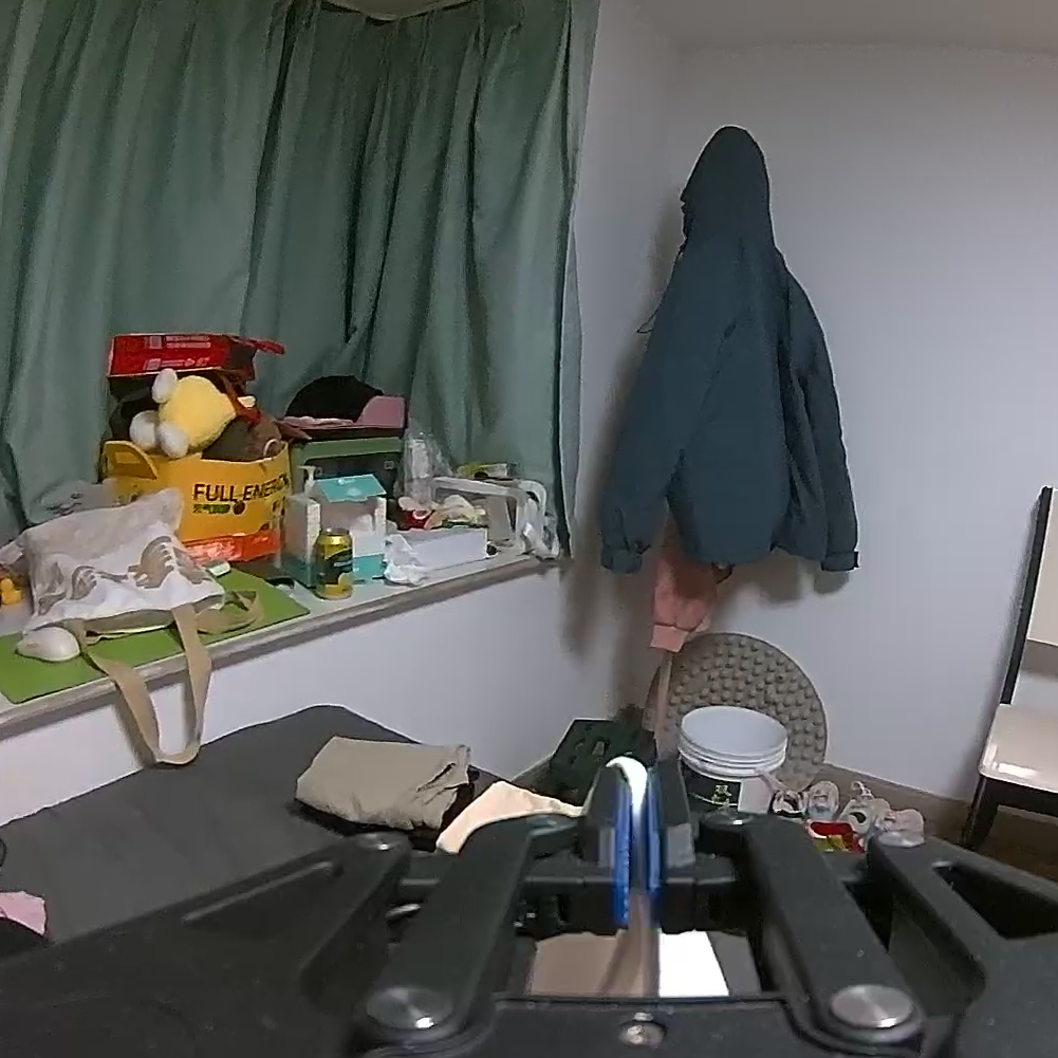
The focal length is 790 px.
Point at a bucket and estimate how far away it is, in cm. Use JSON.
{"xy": [730, 747], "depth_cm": 169.1}
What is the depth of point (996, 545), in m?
1.684
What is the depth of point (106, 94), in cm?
97.1
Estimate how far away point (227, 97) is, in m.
1.163
